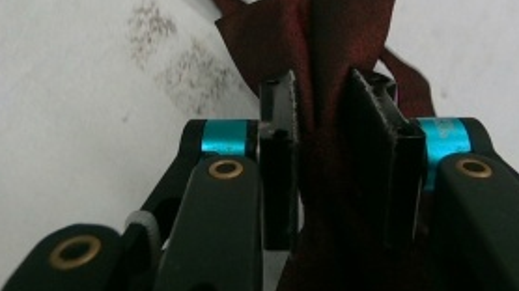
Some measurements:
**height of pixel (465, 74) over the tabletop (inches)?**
0.0 inches

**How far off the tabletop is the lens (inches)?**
4.7 inches

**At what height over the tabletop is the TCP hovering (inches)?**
1.0 inches

